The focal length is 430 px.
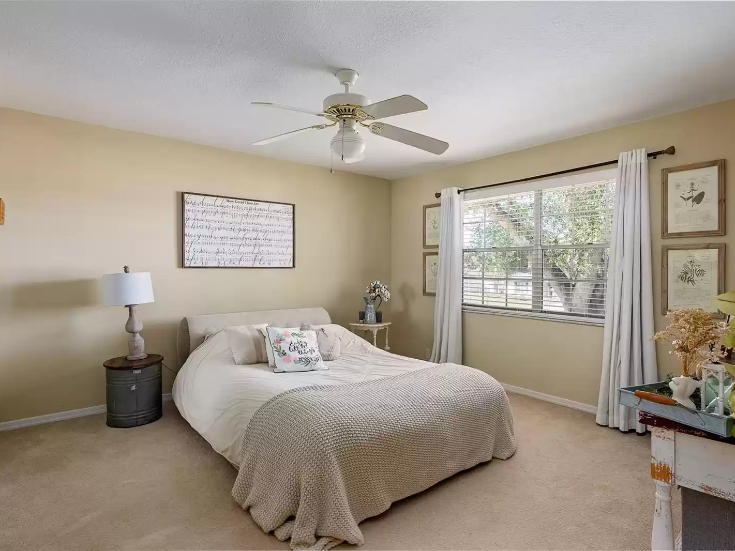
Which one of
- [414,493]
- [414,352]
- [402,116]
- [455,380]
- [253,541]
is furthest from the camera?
[414,352]

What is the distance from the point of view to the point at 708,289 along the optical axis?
124 inches

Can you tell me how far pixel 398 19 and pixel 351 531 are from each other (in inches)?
95.8

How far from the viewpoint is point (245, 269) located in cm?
451

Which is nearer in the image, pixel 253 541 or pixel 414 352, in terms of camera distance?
pixel 253 541

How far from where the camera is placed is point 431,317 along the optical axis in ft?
17.2

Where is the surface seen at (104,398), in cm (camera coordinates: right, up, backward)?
(-230, -108, -377)

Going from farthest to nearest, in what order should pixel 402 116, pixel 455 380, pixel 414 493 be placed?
pixel 402 116 > pixel 455 380 > pixel 414 493

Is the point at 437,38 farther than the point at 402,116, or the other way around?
the point at 402,116

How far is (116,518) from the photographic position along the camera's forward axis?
7.15ft

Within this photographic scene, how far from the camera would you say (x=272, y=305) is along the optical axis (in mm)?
4721

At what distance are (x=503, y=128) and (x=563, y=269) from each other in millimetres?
1433

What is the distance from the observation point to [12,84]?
113 inches

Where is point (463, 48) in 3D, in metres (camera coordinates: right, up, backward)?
(0.53, 1.24, -2.36)

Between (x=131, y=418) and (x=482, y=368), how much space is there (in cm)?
338

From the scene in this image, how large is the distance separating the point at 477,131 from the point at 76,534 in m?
3.82

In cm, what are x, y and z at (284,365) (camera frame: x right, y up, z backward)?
(-64, -68, -328)

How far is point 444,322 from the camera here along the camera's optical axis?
4.85 meters

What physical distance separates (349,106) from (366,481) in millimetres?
1990

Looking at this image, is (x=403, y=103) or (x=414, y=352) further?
(x=414, y=352)

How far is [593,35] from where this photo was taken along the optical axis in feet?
7.29

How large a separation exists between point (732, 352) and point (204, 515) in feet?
7.81

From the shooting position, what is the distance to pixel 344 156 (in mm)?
2629
